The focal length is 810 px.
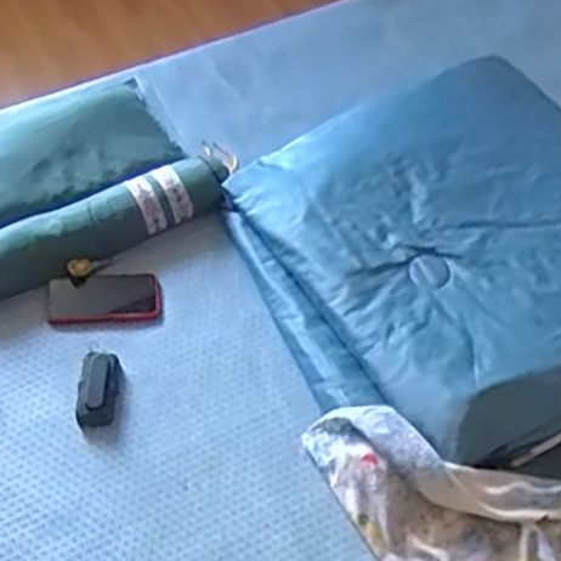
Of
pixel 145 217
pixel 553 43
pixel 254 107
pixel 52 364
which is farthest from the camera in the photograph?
pixel 553 43

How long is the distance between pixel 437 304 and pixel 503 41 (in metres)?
0.76

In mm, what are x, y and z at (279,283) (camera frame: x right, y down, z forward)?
(-5, 5, 1161)

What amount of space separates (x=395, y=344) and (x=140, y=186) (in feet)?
1.53

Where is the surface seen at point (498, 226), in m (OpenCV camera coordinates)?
(0.287, -0.071, 1.161)

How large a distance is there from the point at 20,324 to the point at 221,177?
39.1 centimetres

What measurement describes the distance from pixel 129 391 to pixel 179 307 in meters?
0.16

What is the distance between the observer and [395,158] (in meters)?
1.19

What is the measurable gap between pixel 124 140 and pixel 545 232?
0.64 m

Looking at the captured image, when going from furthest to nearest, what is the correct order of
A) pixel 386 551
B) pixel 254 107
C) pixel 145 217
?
1. pixel 254 107
2. pixel 145 217
3. pixel 386 551

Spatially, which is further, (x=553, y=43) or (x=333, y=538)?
(x=553, y=43)

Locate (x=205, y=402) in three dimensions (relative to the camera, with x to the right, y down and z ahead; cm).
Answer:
(-10.3, 16.5, 108.2)

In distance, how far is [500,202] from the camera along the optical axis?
1179 mm

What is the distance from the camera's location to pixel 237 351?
1128 mm

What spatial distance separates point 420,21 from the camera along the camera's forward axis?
1615mm

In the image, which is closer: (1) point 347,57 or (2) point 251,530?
(2) point 251,530

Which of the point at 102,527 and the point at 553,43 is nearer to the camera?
the point at 102,527

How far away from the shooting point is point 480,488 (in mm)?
1000

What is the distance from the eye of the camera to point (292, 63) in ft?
4.96

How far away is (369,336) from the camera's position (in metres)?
1.06

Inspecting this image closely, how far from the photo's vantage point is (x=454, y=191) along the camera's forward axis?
118.7 centimetres

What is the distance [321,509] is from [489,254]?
16.16 inches

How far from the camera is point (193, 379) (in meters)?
1.10
